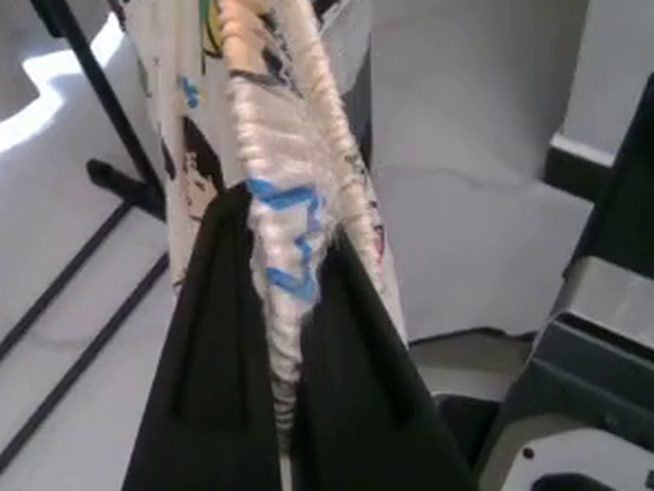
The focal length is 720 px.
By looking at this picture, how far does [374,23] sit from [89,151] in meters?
0.61

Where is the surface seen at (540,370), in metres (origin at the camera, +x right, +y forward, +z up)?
(0.144, 0.533, -0.087)

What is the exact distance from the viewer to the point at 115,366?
3.593 feet

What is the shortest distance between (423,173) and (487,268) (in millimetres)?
200

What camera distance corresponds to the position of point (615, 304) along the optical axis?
0.54m

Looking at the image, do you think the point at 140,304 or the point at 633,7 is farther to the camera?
the point at 140,304

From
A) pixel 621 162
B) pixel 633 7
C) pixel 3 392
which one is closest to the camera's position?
pixel 621 162

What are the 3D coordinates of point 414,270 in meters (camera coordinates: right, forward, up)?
(0.127, 1.140, -0.039)

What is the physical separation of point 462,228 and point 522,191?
0.383ft

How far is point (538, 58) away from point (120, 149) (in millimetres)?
777

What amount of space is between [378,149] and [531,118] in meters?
0.26

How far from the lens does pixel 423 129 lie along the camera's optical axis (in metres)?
1.28

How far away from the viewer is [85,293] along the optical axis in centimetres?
117.1

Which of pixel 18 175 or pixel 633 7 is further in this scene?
pixel 18 175

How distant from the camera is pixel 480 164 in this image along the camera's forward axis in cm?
123.2

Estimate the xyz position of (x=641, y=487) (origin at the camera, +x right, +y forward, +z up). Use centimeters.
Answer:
(18.9, 48.1, -14.8)

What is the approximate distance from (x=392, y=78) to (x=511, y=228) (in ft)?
1.23

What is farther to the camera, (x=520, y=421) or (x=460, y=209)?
(x=460, y=209)

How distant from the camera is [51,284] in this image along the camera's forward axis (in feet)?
3.88

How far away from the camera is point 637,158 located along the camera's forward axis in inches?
23.66

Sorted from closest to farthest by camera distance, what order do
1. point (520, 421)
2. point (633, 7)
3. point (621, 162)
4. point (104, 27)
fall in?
point (520, 421) < point (621, 162) < point (633, 7) < point (104, 27)

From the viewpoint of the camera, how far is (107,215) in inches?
49.18

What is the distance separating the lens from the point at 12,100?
1.38 m
